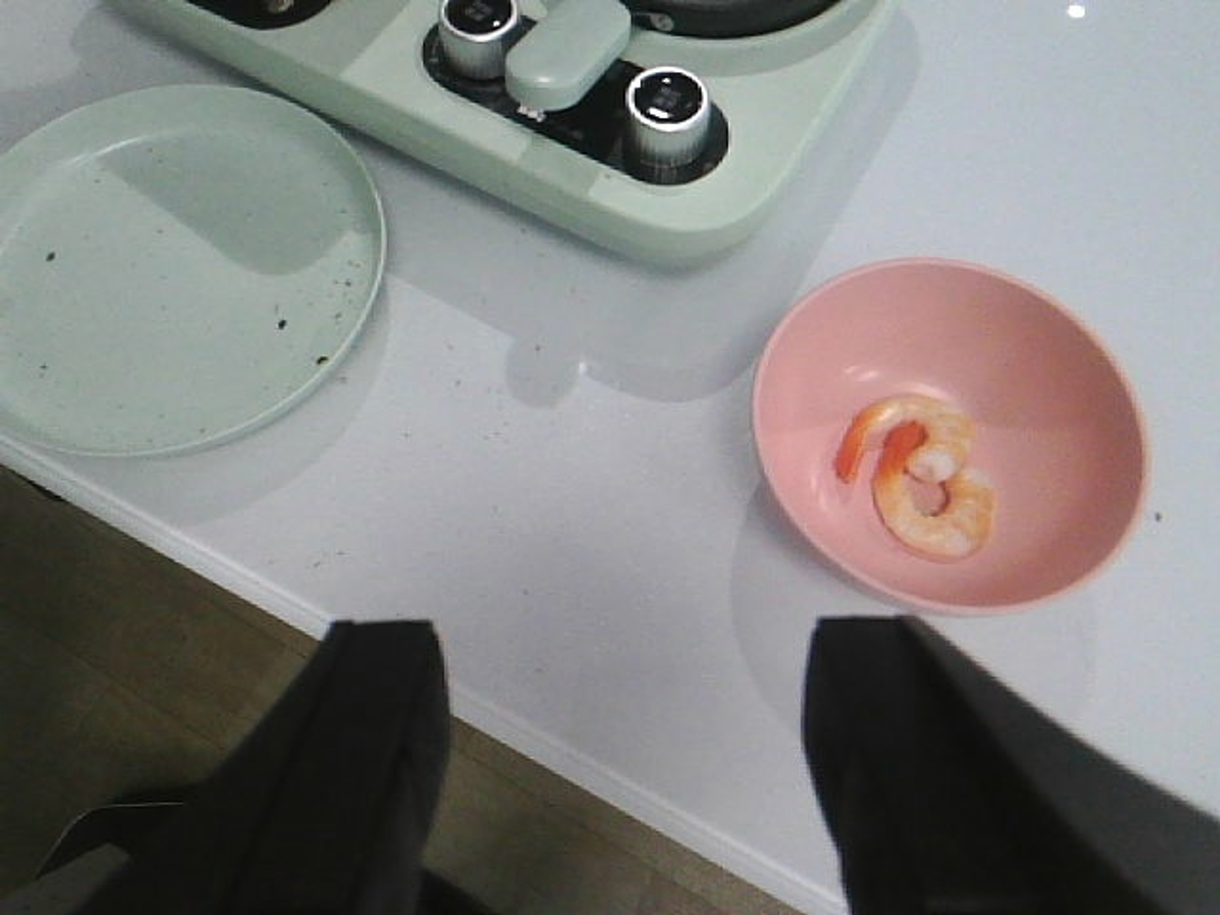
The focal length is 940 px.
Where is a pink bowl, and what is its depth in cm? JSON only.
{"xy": [955, 332], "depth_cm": 36.7}
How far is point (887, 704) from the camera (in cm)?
9.5
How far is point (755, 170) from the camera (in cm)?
37.0
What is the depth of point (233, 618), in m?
1.113
